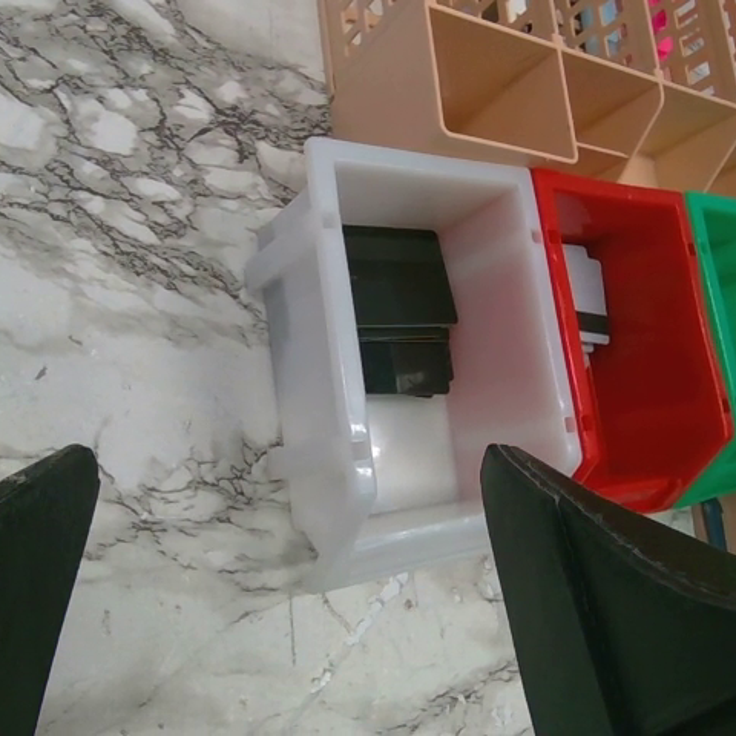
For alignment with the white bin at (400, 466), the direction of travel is right.
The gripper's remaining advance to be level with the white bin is 0.102 m.
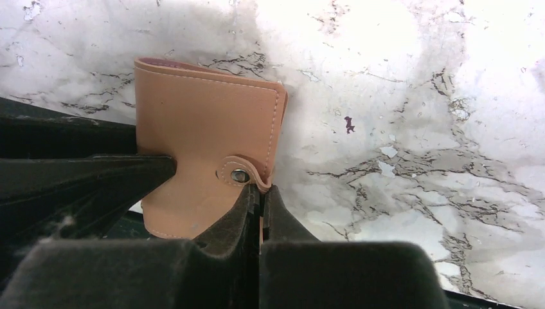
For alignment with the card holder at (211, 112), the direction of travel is left.
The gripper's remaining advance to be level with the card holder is 0.021 m.
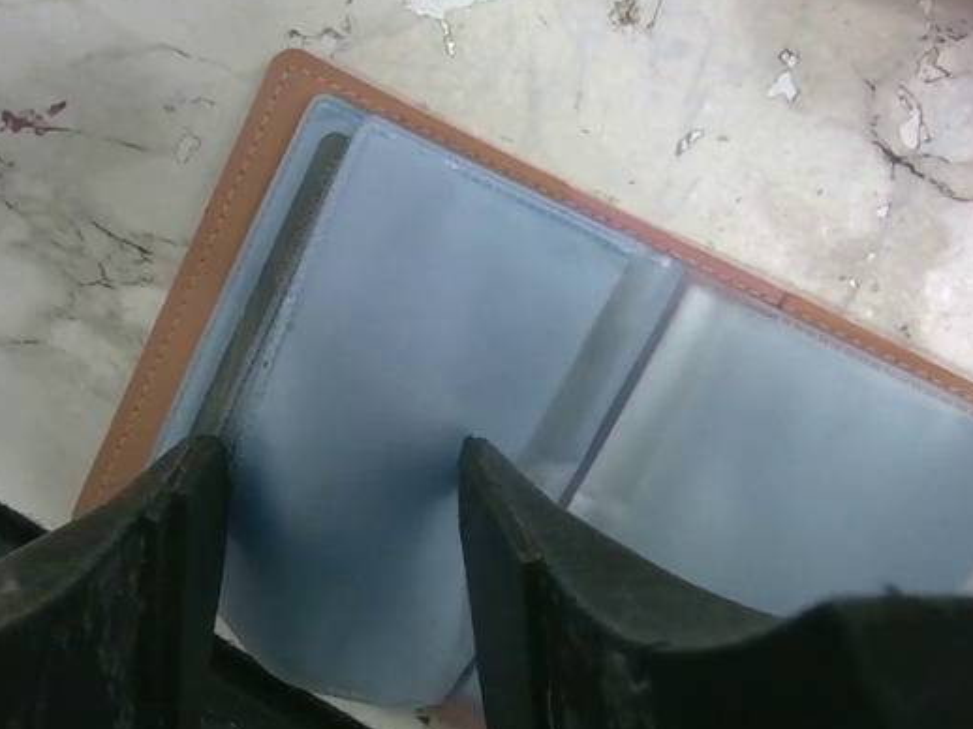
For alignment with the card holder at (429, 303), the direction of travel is right.
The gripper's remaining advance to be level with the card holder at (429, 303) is 0.019 m.
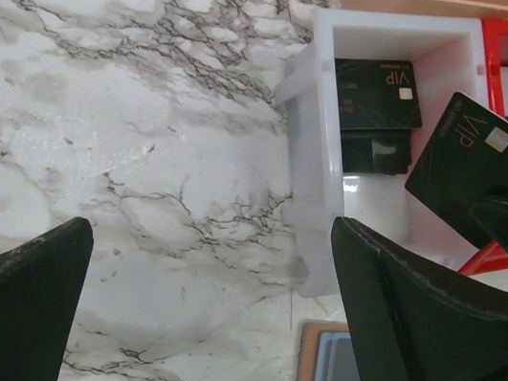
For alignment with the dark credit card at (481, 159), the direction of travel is right.
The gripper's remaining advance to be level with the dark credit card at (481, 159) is 0.046 m.
